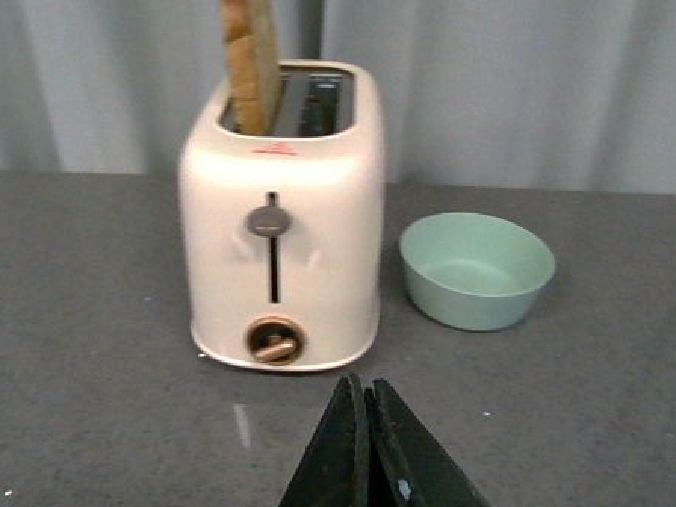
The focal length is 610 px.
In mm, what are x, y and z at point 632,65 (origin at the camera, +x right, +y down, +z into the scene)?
(292, -186, 618)

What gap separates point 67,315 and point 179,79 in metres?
0.288

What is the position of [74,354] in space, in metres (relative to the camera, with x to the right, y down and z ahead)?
(-0.193, 0.074, 0.429)

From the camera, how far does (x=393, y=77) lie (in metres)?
0.627

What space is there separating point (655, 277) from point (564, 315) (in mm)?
119

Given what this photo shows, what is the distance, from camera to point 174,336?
1.476 feet

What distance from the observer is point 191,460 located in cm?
35.5

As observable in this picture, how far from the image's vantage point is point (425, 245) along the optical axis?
0.525 meters

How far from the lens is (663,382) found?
17.06 inches

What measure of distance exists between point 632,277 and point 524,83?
0.217m

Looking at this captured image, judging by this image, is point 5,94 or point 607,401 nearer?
point 607,401

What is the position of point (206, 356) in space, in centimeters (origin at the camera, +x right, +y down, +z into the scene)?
(-9.6, 7.5, 43.3)

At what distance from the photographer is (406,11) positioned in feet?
1.938

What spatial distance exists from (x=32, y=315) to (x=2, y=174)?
0.303m

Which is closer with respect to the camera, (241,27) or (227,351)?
(241,27)

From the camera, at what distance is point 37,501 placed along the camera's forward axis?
12.80 inches

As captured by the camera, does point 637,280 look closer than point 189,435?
No

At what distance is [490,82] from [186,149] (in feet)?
1.233

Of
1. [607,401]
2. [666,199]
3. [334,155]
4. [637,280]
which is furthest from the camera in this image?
[666,199]

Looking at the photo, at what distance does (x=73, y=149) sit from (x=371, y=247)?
0.451 meters

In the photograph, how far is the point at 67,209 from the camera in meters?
0.620

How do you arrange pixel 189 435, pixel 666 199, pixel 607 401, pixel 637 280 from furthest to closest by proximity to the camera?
pixel 666 199, pixel 637 280, pixel 607 401, pixel 189 435

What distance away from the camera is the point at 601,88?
633 millimetres
